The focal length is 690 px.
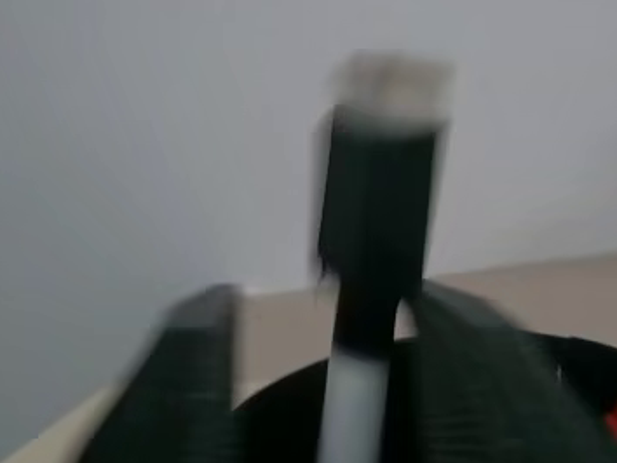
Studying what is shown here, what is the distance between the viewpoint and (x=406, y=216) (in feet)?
0.36

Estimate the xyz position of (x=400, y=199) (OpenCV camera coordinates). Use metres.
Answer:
(0.014, -0.005, 0.110)

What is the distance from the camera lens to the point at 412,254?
0.11 metres

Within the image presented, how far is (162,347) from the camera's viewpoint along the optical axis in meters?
0.08

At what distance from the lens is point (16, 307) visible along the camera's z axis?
0.77 m

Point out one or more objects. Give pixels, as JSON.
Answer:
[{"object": "white marker", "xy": [354, 460]}]

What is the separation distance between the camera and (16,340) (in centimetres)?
78.6

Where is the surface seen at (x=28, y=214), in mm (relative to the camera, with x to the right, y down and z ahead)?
(-312, -19, 745)

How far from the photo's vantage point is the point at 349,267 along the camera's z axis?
0.11 m

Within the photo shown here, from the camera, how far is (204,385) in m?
0.07

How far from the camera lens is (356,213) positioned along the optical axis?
109 millimetres
